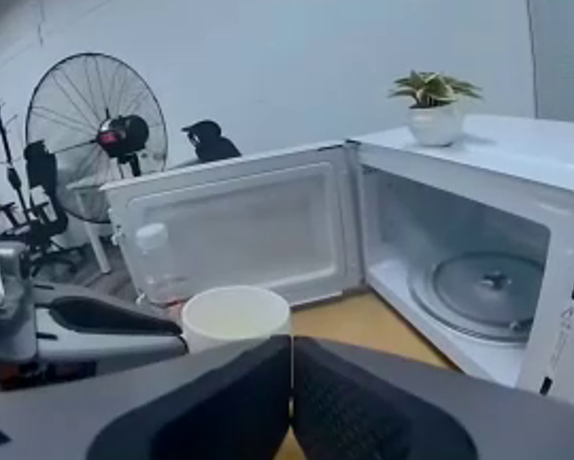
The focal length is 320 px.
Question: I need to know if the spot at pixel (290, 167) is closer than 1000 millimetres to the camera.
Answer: Yes.

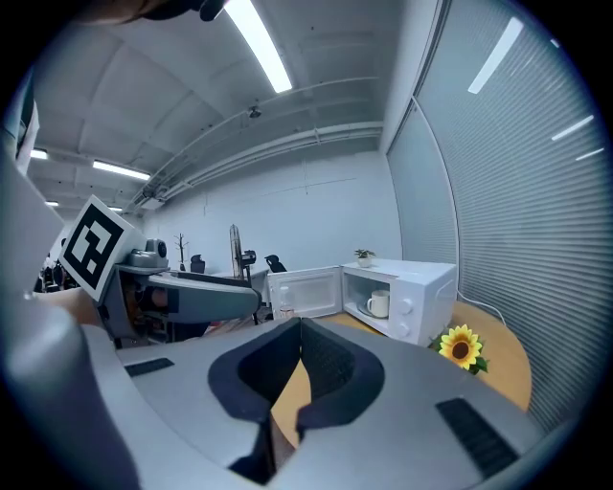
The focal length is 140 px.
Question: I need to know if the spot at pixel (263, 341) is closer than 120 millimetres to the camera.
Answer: Yes.

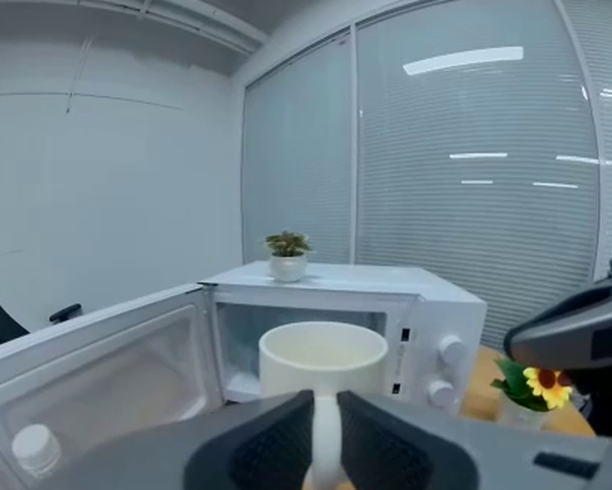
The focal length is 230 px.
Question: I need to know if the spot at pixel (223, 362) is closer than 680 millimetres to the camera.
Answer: Yes.

